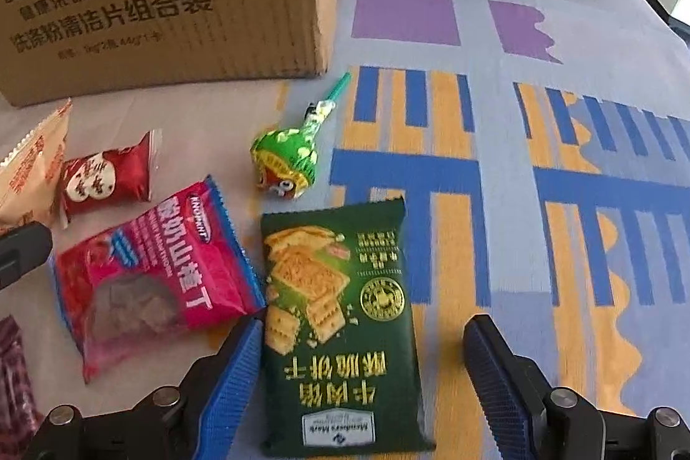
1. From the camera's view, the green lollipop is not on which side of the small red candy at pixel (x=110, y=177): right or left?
Left
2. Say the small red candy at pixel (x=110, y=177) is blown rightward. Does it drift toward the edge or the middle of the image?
The middle
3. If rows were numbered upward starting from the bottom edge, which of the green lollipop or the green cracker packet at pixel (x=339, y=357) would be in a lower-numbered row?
The green cracker packet
